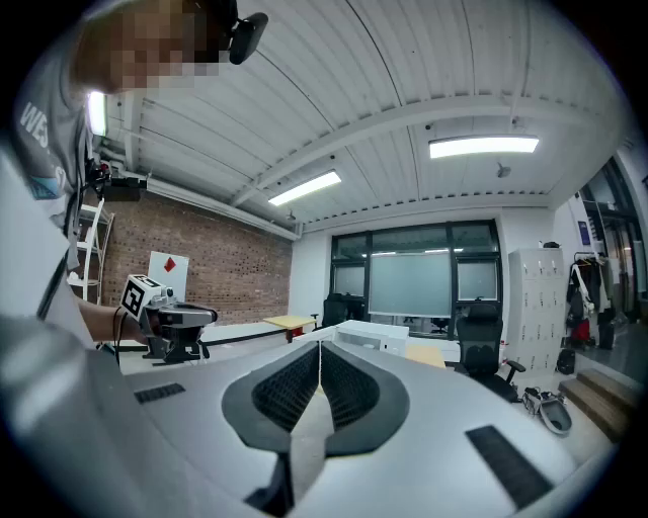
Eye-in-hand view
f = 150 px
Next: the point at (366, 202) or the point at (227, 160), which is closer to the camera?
the point at (227, 160)

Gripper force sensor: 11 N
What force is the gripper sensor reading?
11 N

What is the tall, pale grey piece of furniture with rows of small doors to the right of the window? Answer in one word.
Lockers

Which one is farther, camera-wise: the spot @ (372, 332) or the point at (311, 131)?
the point at (311, 131)

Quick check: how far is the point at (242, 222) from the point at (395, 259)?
approx. 3.34 m

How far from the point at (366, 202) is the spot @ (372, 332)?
approx. 2.60 m

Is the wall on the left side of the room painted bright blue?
No, it is a brown brick wall.

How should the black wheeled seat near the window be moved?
Roll it gently by its backrest.

